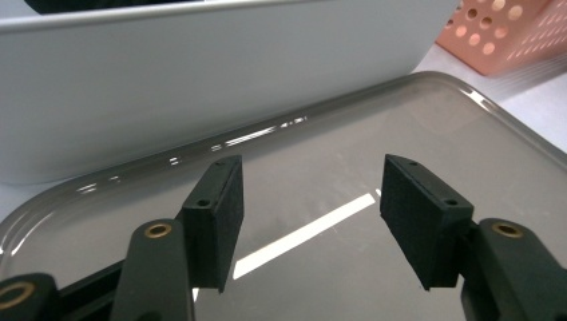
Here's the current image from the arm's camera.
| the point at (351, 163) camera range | 16.7 cm. |
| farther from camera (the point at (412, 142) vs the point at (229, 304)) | The point at (412, 142). |
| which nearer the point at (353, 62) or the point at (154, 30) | The point at (154, 30). |
